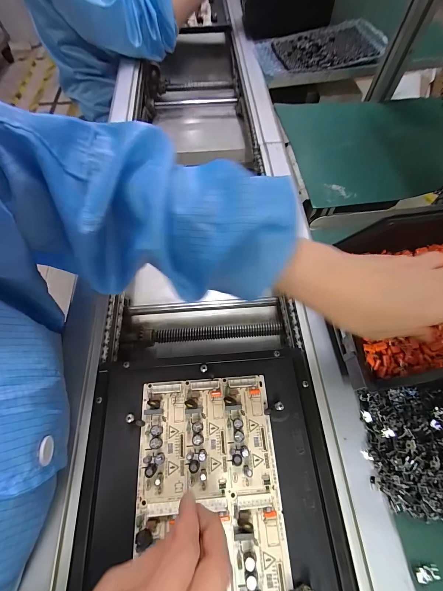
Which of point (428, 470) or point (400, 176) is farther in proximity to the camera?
point (400, 176)

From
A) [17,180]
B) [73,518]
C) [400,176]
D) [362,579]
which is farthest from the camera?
[400,176]

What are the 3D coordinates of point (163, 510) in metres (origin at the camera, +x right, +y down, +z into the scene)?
(-0.053, 0.197, 0.237)

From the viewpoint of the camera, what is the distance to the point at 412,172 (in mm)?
479

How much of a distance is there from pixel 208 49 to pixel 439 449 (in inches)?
42.36

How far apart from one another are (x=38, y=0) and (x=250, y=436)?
954mm

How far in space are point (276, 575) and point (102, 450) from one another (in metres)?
0.194

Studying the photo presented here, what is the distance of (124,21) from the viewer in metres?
0.503

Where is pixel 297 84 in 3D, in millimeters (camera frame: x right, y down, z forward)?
(154, -430, 527)

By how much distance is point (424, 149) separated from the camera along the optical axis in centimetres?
45.9

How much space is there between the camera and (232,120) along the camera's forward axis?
0.656 metres

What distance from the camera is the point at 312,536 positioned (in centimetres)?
23.3

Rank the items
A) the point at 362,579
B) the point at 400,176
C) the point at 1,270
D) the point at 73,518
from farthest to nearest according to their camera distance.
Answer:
1. the point at 400,176
2. the point at 73,518
3. the point at 362,579
4. the point at 1,270

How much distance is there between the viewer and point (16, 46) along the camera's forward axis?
5.562ft

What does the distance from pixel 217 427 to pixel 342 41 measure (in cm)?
75.6

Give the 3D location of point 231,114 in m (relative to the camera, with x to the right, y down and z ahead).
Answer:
(0.026, -0.459, 0.657)

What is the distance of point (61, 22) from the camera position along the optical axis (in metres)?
0.606

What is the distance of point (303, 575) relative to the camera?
0.220 m

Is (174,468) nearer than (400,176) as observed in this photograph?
Yes

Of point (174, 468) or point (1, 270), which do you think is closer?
point (1, 270)

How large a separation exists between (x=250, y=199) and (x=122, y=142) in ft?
0.420

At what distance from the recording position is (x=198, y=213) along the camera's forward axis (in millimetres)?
190

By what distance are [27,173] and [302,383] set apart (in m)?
0.300
